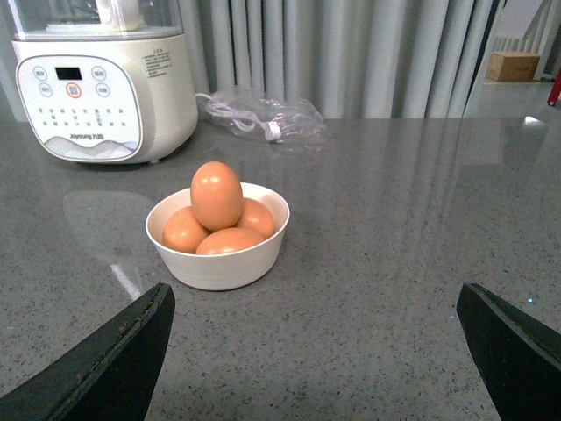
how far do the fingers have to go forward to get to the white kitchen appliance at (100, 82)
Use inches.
14.1 inches.
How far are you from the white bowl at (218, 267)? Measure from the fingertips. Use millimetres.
161 millimetres.
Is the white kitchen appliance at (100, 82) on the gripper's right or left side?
Left.
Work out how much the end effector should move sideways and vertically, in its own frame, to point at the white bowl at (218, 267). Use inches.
2.1 inches left, 3.5 inches down.
